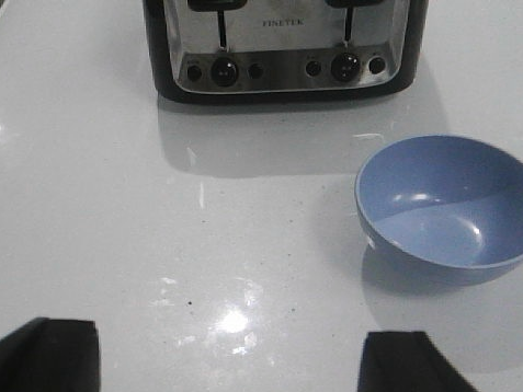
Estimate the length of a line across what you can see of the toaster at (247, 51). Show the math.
Real size ≈ 25.5 cm
Edge pixels: (149, 51), (419, 51)
Size in the image = 419 − 149 = 270 px
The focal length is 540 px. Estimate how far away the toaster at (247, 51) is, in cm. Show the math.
Depth = focal length × real size ÷ size in the image = 540 × 25.5 ÷ 270 = 51.0 cm
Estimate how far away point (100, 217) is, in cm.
47.2
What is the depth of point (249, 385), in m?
0.364
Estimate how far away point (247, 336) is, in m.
0.388
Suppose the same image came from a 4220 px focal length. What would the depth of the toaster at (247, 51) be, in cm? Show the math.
Depth = focal length × real size ÷ size in the image = 4220 × 25.5 ÷ 270 = 398.6 cm
